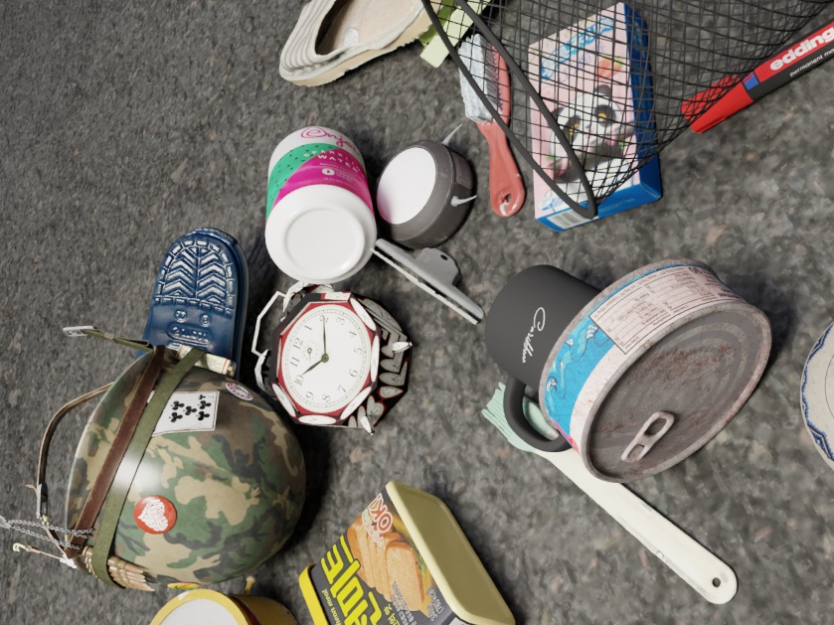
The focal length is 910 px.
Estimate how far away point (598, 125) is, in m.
0.655
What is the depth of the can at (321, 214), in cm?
78.6
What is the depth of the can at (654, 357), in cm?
51.8
